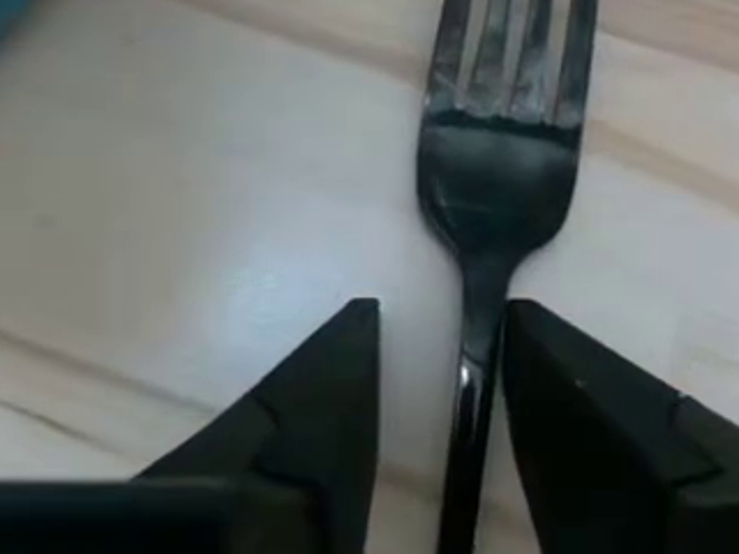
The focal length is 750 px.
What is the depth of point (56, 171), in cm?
9.5
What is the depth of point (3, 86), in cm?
9.8
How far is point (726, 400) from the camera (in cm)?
9.4
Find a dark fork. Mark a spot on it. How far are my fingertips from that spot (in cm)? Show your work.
Where the fingertips would meet: pixel (448, 334), depth: about 10.9 cm
Dark fork: pixel (497, 132), depth: about 9.6 cm
Forward = object depth - fingertip depth = 9.6 - 10.9 = -1.3 cm
Right of the fingertips: about 0.5 cm
Down from the fingertips: about -2.8 cm
Total distance = sqrt(forward^2 + right^2 + down^2) = sqrt((-1.3)^2 + 0.5^2 + (-2.8)^2) = 3.1 cm
